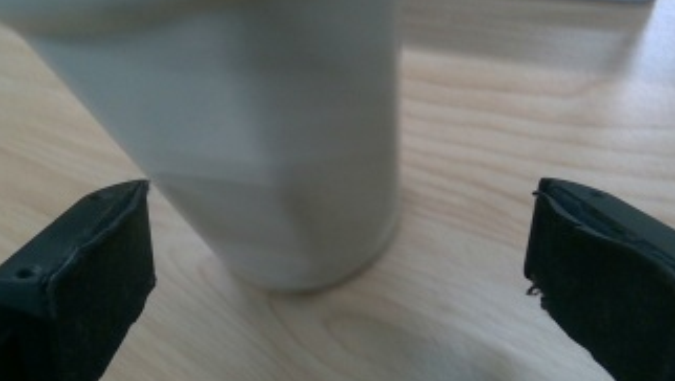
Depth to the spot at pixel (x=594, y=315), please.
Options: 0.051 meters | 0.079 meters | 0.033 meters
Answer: 0.079 meters
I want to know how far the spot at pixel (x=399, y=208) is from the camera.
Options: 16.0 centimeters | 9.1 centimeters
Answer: 16.0 centimeters
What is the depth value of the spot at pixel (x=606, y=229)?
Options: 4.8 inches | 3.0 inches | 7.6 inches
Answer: 3.0 inches
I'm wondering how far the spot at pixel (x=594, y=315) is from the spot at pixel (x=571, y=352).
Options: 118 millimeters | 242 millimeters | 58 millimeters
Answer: 58 millimeters
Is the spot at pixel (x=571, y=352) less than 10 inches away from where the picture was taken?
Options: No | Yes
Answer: Yes
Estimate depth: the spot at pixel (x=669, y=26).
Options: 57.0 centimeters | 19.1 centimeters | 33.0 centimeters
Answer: 19.1 centimeters
